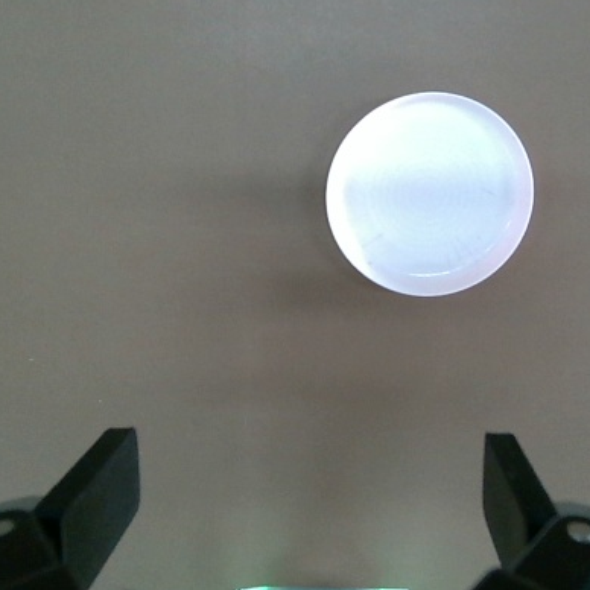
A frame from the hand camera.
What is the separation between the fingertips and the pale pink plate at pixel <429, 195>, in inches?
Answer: 15.7 inches
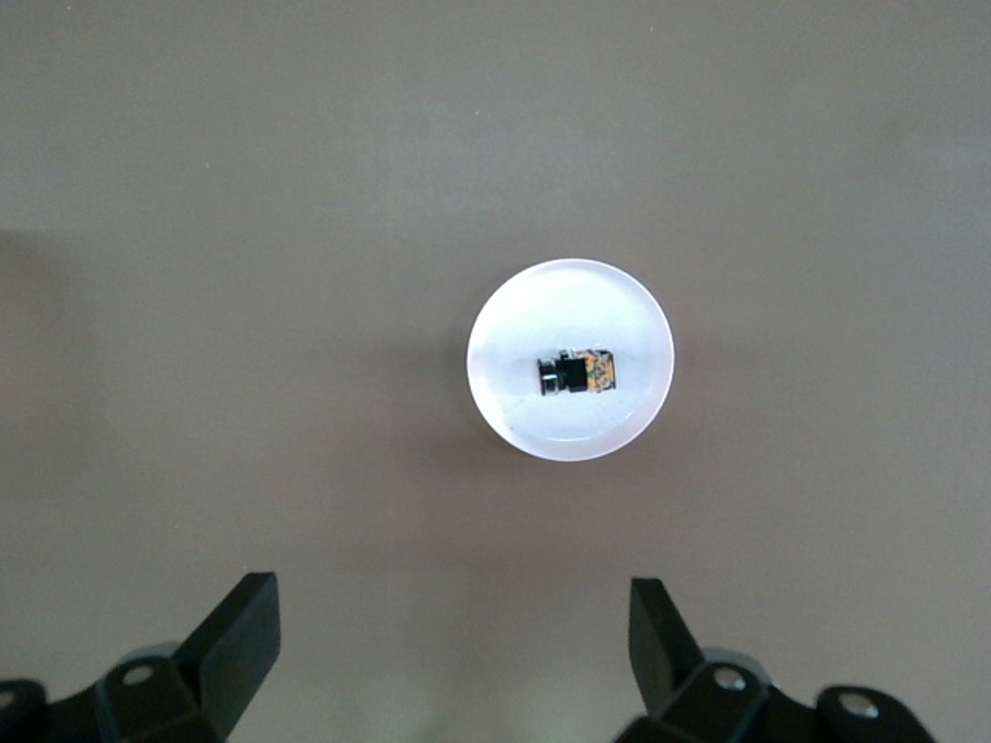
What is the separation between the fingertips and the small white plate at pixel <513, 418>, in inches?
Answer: 15.9 inches
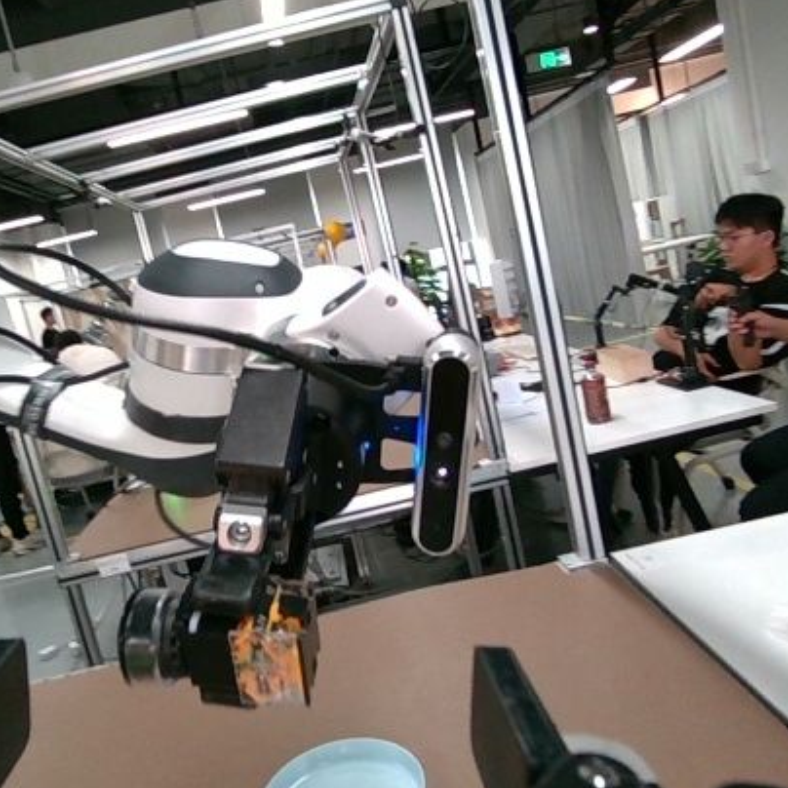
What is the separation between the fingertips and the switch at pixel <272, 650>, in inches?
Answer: 9.4 inches
